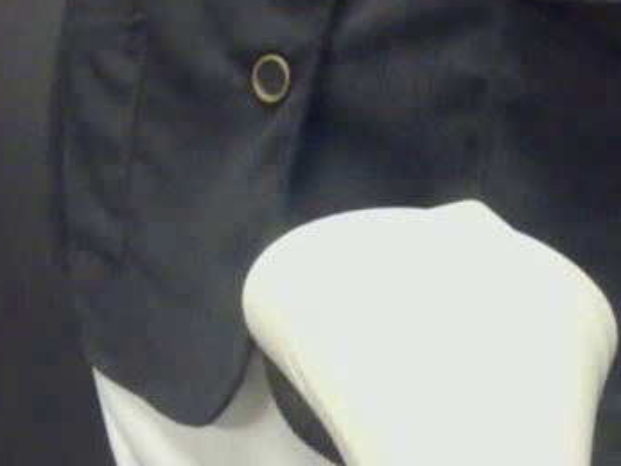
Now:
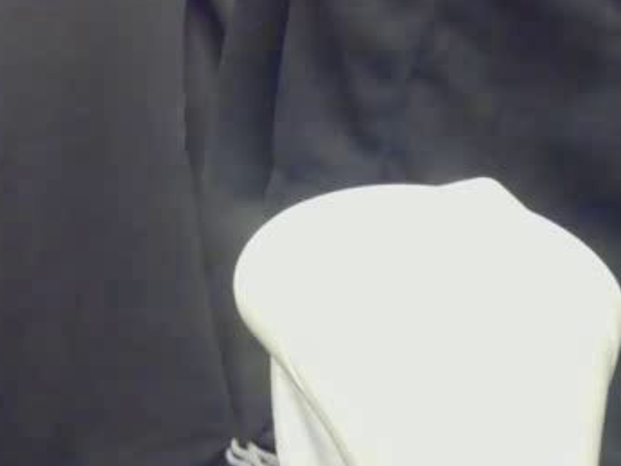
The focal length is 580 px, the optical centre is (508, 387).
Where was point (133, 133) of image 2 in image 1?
[27, 222]
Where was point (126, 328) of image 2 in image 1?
[44, 406]
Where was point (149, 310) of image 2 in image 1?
[62, 387]
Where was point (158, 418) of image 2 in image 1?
out of view
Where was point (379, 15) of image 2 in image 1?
[110, 115]
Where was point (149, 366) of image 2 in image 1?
[71, 441]
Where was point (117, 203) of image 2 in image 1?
[20, 288]
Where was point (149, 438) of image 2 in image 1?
out of view
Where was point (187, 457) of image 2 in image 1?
out of view
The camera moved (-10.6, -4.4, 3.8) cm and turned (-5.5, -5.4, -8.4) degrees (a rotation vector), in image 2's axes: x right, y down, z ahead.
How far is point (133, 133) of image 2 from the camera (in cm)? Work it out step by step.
In image 1: (27, 222)
Lens distortion: too large to triangulate
Depth by eye ≈ 65.5 cm
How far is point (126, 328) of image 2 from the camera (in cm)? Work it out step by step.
In image 1: (44, 406)
Lens distortion: too large to triangulate
Depth by eye ≈ 87.0 cm
